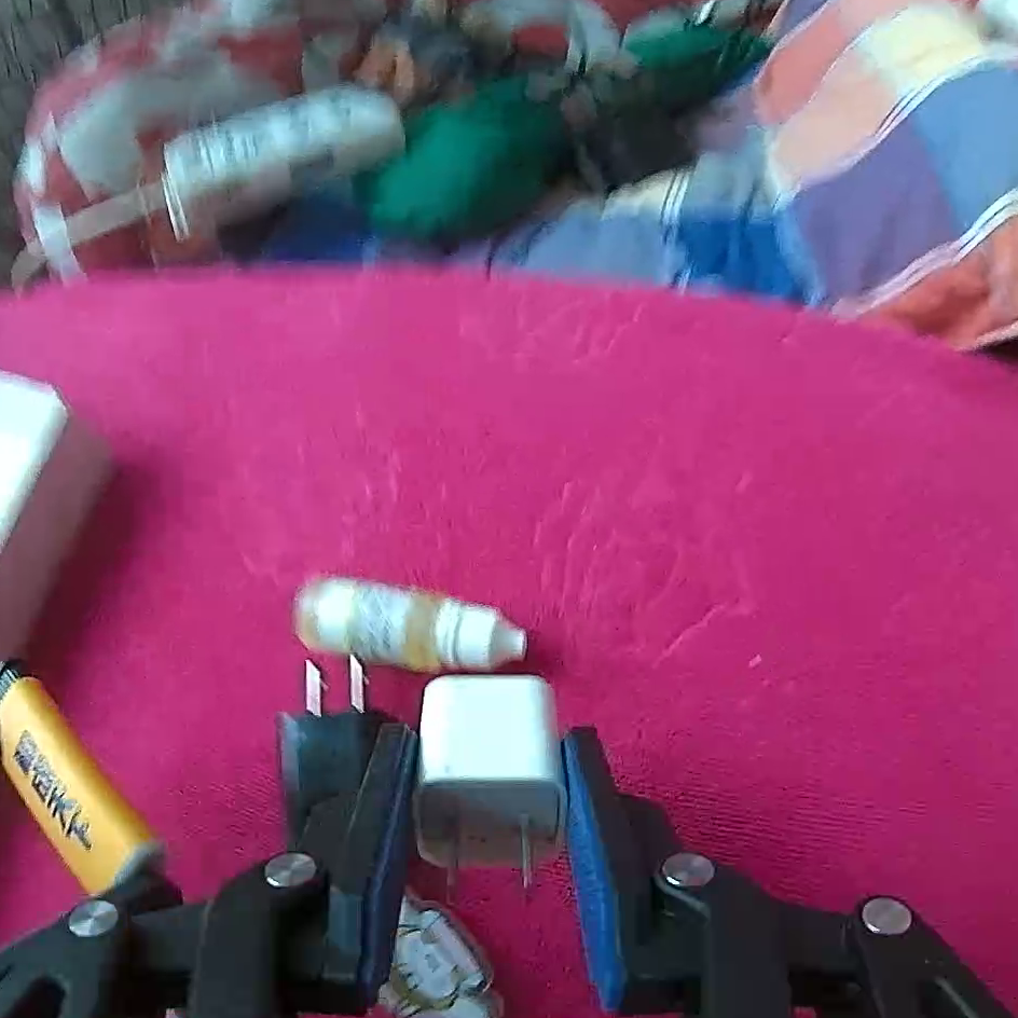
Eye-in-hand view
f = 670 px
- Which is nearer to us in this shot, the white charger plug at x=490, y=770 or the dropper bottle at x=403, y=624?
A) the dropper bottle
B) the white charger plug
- B
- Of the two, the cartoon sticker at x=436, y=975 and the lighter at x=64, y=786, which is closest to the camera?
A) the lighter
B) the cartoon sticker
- A
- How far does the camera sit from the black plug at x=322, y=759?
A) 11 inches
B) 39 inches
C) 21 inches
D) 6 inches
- D
